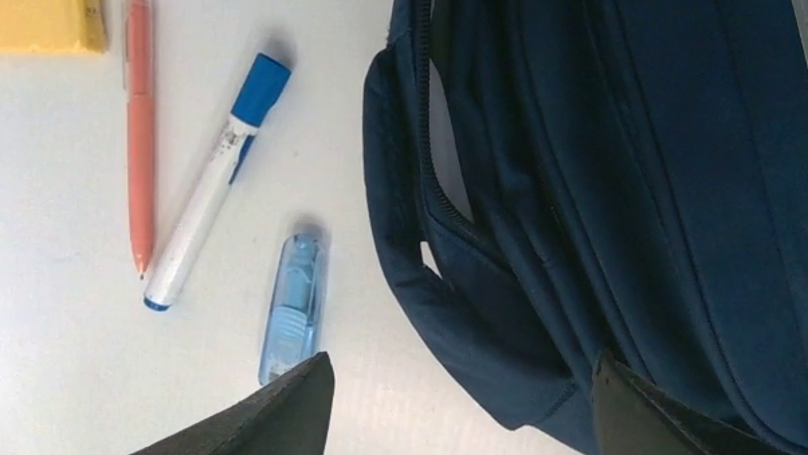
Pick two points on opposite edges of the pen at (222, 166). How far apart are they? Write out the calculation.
True span ~ 14.4 cm
Edges: (152, 309), (276, 60)
Span in pixels = sqrt((276 - 152)**2 + (309 - 60)**2) = 278 px
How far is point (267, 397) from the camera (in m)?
0.111
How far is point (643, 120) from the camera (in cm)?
18.4
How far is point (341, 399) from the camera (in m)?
0.308
